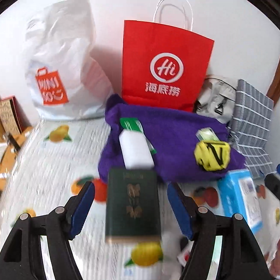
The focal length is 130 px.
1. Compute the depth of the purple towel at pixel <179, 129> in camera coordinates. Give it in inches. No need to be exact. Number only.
15
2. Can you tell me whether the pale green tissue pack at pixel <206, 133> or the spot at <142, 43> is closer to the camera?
spot at <142, 43>
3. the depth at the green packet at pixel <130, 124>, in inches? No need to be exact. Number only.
14
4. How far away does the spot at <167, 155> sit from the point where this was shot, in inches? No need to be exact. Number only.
12
